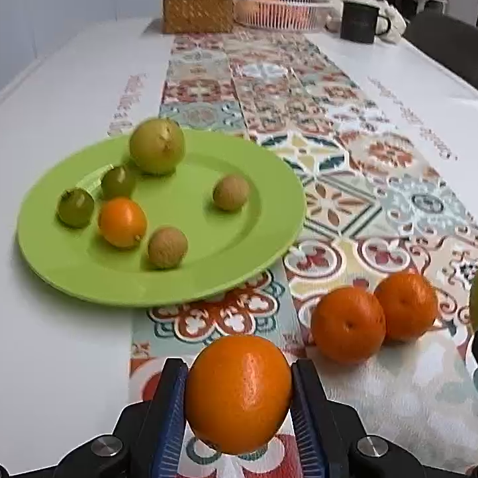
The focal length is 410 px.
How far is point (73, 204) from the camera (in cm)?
27.9
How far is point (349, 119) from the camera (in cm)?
46.5
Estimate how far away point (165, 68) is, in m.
0.60
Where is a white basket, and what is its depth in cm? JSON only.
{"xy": [280, 10], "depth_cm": 80.5}
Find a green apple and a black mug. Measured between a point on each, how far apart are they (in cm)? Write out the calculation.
Green apple: at (155, 145), depth: about 31.6 cm
Black mug: at (359, 21), depth: about 77.9 cm
Difference in the image plane: about 57.8 cm
Depth difference = 77.9 - 31.6 = 46.3 cm
Total distance = sqrt(difference in the image plane^2 + depth difference^2) = sqrt(57.8^2 + 46.3^2) = 74.1 cm
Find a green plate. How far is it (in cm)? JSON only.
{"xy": [243, 241], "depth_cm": 27.4}
